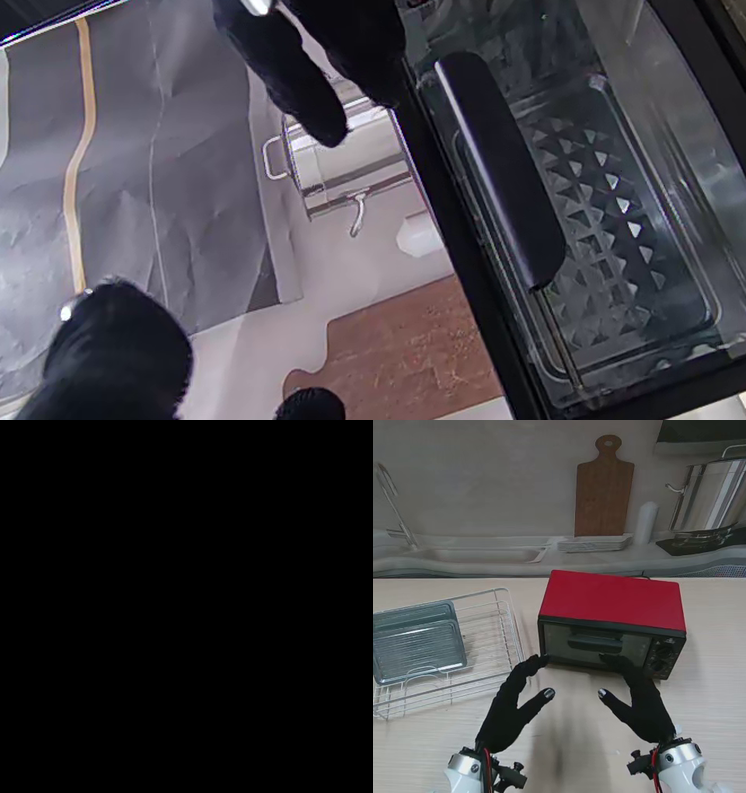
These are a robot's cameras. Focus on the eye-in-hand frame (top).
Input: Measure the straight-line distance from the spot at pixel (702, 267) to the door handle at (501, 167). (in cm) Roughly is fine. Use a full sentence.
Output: A string stretched from the spot at pixel (702, 267) to the door handle at (501, 167) would measure 11 centimeters.
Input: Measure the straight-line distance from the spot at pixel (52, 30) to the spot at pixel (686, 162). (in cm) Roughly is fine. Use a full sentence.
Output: A string stretched from the spot at pixel (52, 30) to the spot at pixel (686, 162) would measure 117 centimeters.
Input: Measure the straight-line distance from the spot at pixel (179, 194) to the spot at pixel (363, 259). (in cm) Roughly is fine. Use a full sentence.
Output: A string stretched from the spot at pixel (179, 194) to the spot at pixel (363, 259) would measure 31 centimeters.
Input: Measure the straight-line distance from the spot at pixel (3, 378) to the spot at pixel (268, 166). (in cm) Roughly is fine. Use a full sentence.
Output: A string stretched from the spot at pixel (3, 378) to the spot at pixel (268, 166) would measure 48 centimeters.
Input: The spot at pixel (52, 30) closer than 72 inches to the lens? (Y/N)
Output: Y
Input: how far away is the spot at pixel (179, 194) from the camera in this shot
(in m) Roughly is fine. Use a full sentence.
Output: The range from the camera to the spot at pixel (179, 194) is 0.88 meters.
